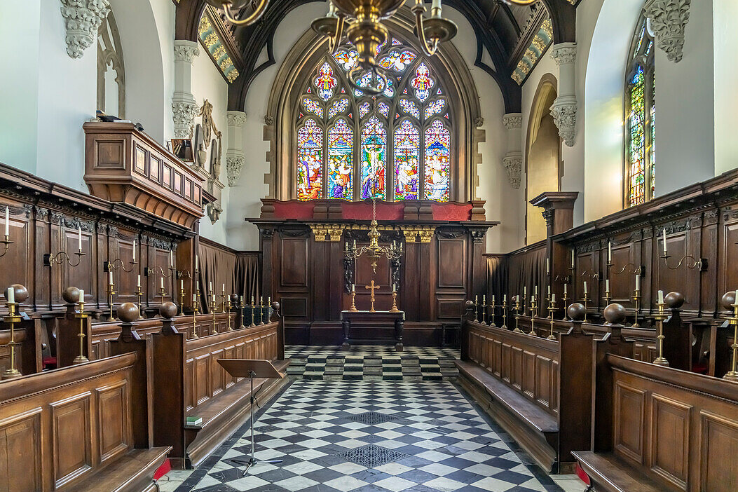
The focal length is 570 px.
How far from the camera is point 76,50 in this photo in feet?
24.9

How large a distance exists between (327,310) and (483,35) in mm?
8436

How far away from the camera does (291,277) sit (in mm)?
14158

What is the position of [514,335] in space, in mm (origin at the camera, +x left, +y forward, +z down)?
(-1799, 7077, 1108)

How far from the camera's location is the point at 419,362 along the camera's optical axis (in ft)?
35.5

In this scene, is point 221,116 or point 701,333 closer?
point 701,333

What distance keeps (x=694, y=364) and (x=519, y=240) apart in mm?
10244

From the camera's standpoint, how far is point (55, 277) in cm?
657

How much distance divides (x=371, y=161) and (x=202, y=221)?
5.31 meters

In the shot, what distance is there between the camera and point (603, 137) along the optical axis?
10.6m

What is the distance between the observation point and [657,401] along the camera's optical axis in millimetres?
3481

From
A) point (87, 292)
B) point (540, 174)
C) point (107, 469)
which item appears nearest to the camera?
point (107, 469)

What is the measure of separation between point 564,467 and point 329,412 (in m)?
3.38

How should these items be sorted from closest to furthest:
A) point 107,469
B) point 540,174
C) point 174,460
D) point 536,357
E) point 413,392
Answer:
point 107,469
point 174,460
point 536,357
point 413,392
point 540,174

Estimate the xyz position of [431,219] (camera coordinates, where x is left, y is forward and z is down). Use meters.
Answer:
(-1.60, 14.63, -0.69)

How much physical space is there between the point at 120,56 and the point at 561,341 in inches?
366

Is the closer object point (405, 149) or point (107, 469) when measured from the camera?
point (107, 469)

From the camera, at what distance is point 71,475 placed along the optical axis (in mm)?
3351

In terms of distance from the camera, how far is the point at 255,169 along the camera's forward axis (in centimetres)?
1550

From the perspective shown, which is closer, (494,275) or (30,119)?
(30,119)

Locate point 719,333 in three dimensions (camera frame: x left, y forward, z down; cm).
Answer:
(-275, 447, 69)

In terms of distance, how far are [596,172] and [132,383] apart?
8885mm

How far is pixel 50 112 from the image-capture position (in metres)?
7.07
